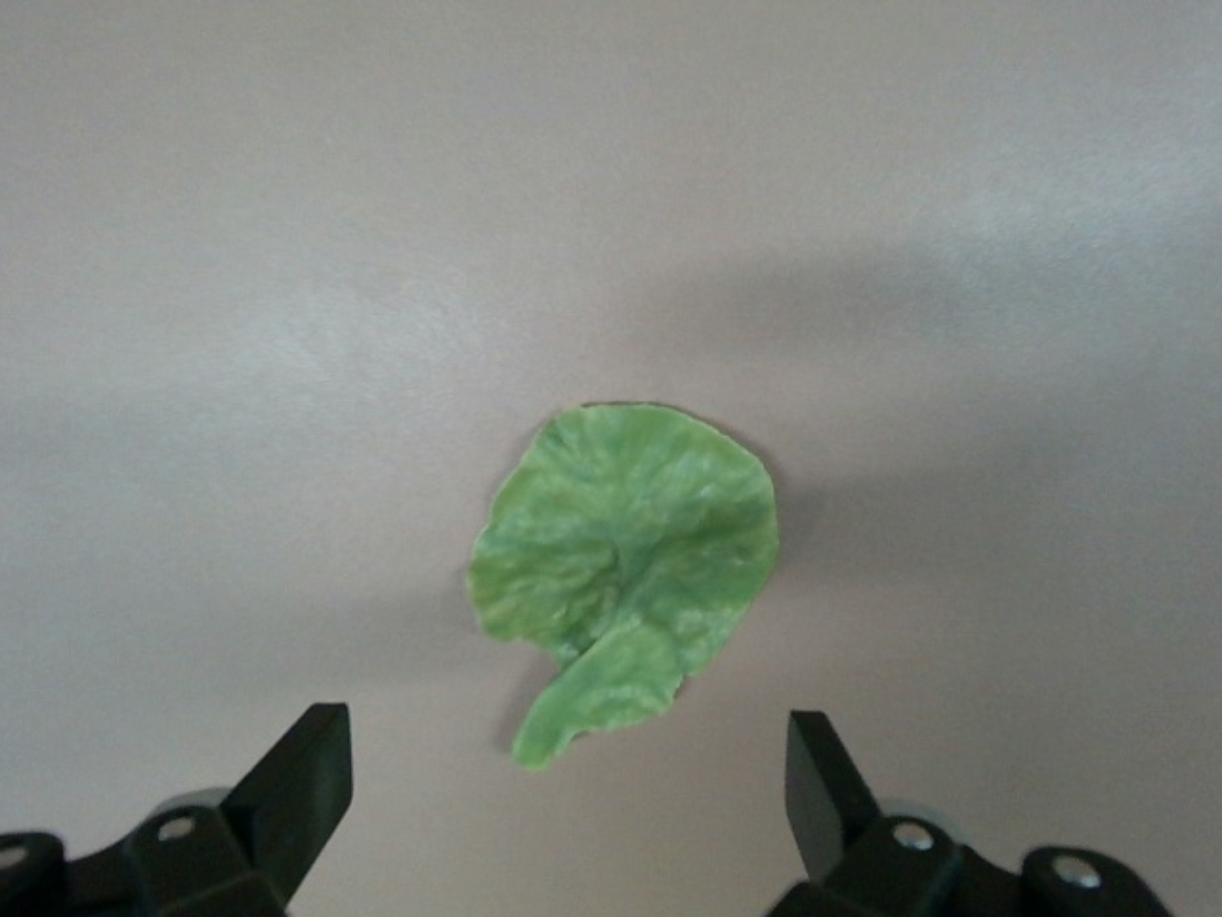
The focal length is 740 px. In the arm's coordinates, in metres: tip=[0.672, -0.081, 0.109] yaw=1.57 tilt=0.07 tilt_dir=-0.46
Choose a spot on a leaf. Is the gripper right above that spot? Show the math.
Leaf: at (625, 545)
Where the gripper would land: (597, 592)
Gap right in the image: about 0.010 m
Gap up in the image: about 0.018 m
Image right, in the arm's axes = (cos(yaw), sin(yaw)) = (cos(1.57), sin(1.57)) = (0.001, 1.000)
Image up, in the arm's axes = (-sin(yaw), cos(yaw)) = (-1.000, 0.001)
Move = gap right * image right + gap up * image up = 0.010 * (0.001, 1.000) + 0.018 * (-1.000, 0.001) = (-0.018, 0.010) m
Goal = tip + move = (0.672, -0.081) + (-0.018, 0.010) = (0.654, -0.071) m
Length of the move = sqrt((-0.018)^2 + 0.010^2) = 0.021 m
Lined up (within 0.02 m)? 0.021 >= 0.02, so no
